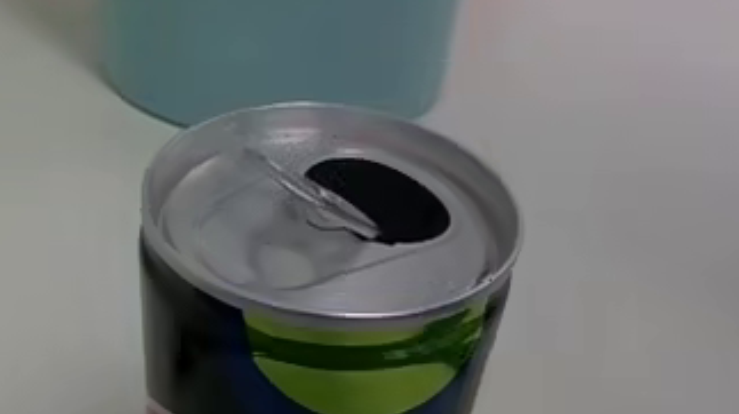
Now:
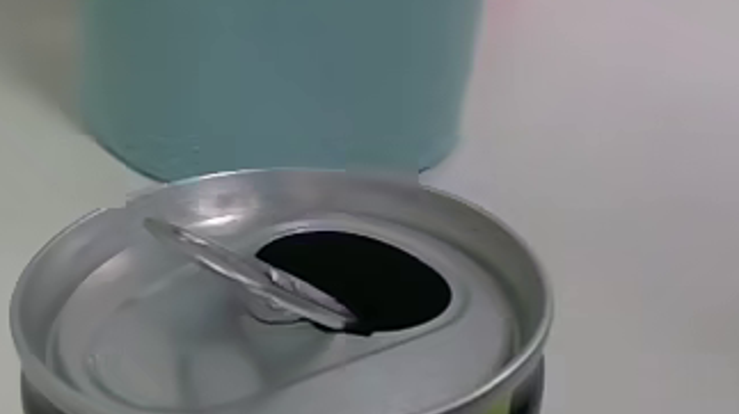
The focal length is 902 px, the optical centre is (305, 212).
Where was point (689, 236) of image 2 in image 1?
[648, 187]
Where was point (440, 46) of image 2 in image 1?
[427, 7]
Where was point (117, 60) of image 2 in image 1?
[131, 11]
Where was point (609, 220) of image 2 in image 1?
[576, 171]
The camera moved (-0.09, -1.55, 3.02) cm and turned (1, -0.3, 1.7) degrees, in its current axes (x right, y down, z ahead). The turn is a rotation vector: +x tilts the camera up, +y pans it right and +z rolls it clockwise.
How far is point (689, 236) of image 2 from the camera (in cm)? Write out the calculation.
In image 1: (648, 187)
Lens distortion: small
Corrected for the turn = (648, 187) rotated by (-1, 0.3, -1.7) degrees = (653, 192)
Shift in y = 192 − 236 = -44 px
Pixels from centre = 192 − 212 = -20 px
Depth = (focal length × move down − pixels from centre × move ahead) ÷ shift = (902 × (-1.55) − (-20) × 3.02) ÷ (-44) = (-1398.1 − (-60.4)) ÷ (-44) = -1337.7 ÷ (-44) = 30.4 cm
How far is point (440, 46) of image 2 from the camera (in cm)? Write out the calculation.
In image 1: (427, 7)
Lens distortion: small
Corrected for the turn = (427, 7) rotated by (-1, 0.3, -1.7) degrees = (425, 20)
Shift in y = 20 − 46 = -26 px
Pixels from centre = 20 − 212 = -192 px
Depth = (focal length × move down − pixels from centre × move ahead) ÷ shift = (902 × (-1.55) − (-192) × 3.02) ÷ (-26) = (-1398.1 − (-579.84)) ÷ (-26) = -818.26 ÷ (-26) = 31.5 cm
